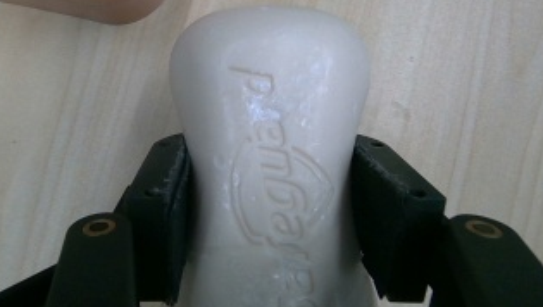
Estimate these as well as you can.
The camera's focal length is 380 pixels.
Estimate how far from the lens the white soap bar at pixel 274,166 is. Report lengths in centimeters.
7 cm

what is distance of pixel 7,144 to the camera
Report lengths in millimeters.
126 mm

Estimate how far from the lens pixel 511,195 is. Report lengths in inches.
6 in

